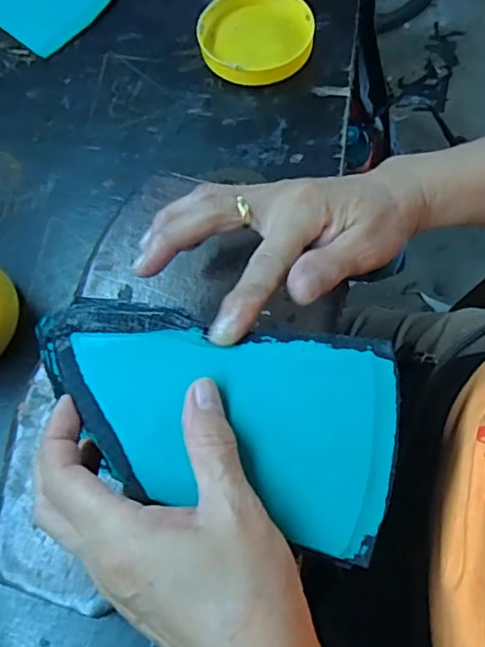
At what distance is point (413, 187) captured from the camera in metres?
0.324

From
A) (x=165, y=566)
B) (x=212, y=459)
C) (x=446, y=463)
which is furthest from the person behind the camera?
(x=446, y=463)

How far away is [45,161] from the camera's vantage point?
1.475 feet

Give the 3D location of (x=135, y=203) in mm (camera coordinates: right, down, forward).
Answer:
(-76, -86, 409)

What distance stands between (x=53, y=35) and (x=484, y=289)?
21.55 inches

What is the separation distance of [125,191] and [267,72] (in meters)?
0.145

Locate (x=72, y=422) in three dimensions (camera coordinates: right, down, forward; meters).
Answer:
(-0.076, 0.045, 0.267)

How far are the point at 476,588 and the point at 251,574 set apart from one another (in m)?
0.108

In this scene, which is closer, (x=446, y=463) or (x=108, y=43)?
(x=446, y=463)

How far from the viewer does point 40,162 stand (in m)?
0.449

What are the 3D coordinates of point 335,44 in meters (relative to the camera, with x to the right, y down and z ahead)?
(0.078, -0.232, 0.460)

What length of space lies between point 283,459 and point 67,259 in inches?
9.44

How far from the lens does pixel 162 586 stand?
0.217 m

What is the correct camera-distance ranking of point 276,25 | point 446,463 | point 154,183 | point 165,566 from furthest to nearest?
point 276,25
point 154,183
point 446,463
point 165,566

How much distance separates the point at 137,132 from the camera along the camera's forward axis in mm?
451

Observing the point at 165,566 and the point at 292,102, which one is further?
the point at 292,102

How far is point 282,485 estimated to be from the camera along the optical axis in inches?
9.90

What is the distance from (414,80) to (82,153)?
45.19 inches

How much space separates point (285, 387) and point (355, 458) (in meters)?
0.045

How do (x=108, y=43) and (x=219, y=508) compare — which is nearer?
(x=219, y=508)

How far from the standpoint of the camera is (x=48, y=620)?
326mm

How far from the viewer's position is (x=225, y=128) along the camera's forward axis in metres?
0.445

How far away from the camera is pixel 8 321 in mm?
376
